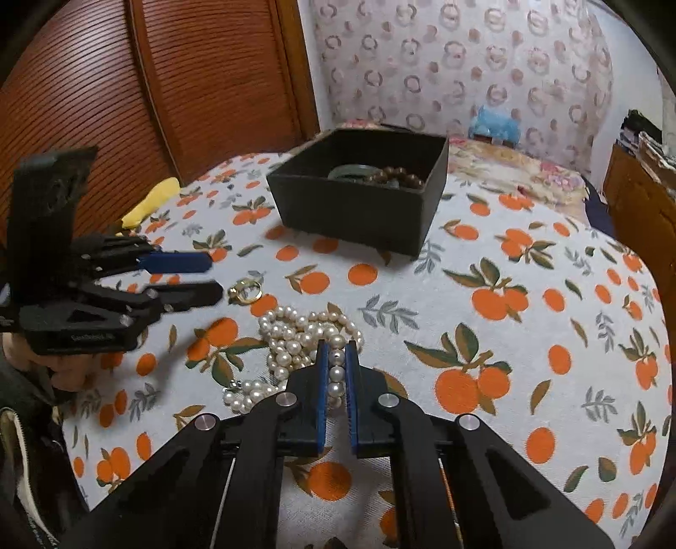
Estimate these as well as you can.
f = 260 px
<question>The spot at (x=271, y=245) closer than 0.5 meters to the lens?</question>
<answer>yes</answer>
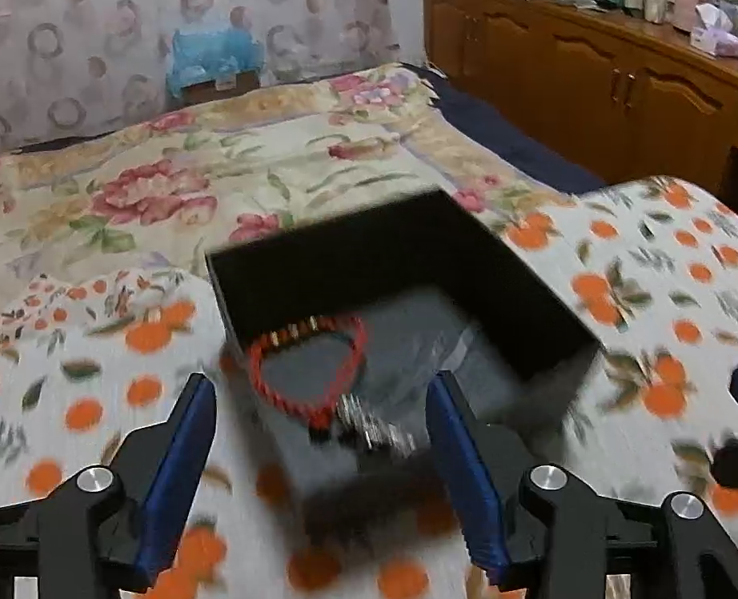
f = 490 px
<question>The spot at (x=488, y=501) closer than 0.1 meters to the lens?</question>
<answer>yes</answer>
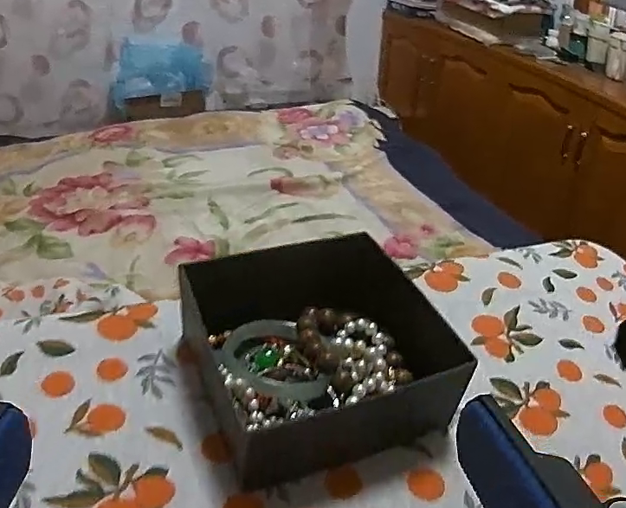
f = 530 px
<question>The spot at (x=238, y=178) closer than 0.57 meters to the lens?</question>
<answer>no</answer>
